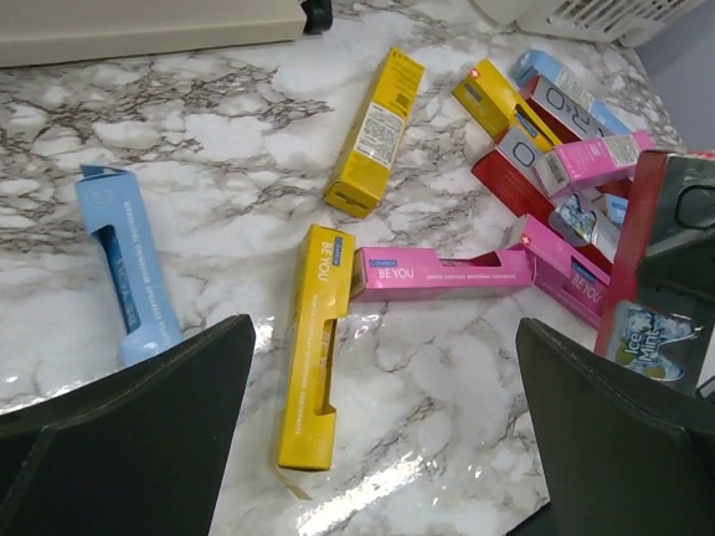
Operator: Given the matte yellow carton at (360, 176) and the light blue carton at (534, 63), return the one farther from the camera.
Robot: The light blue carton.
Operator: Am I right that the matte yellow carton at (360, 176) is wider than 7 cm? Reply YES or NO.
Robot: NO.
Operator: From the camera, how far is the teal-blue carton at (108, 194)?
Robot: 27.8 cm.
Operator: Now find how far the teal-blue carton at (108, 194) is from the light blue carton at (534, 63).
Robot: 45.4 cm.
